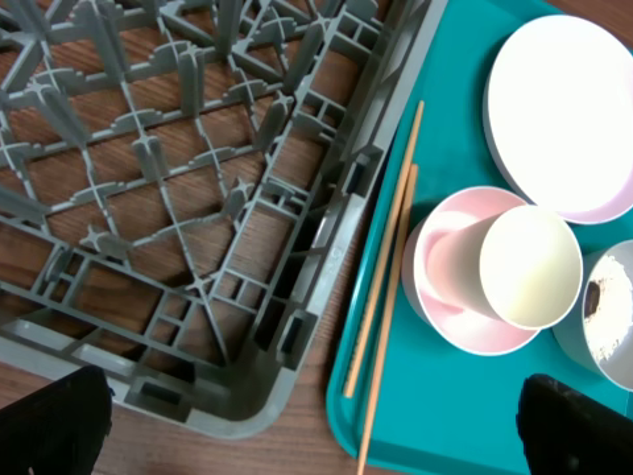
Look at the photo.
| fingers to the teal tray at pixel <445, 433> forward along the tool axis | 163 millimeters |
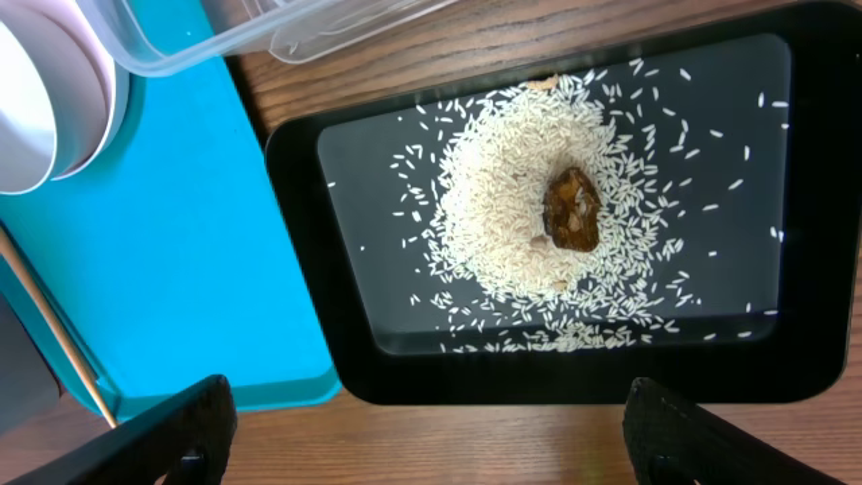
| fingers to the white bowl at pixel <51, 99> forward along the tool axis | 180 millimeters |
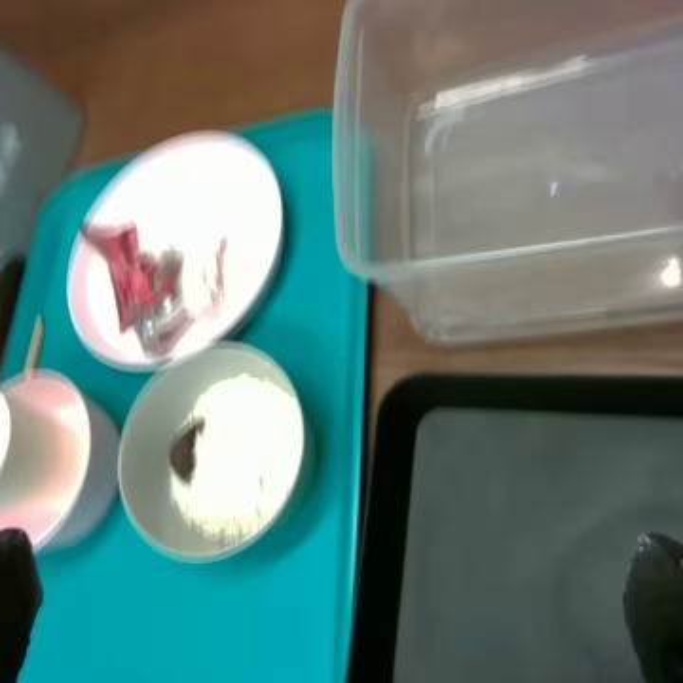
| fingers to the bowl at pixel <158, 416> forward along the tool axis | 254 millimeters |
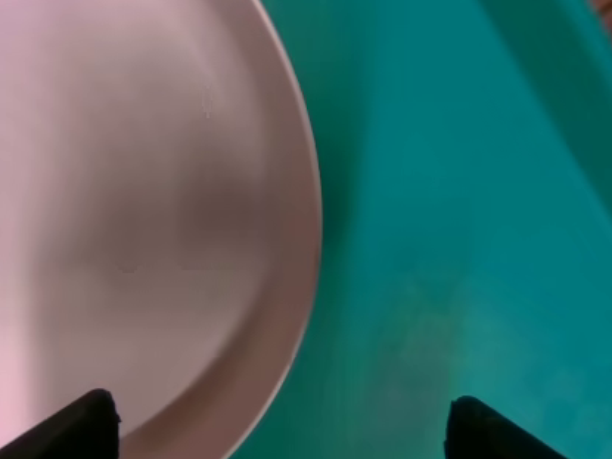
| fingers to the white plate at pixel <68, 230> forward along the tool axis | 52 millimeters |
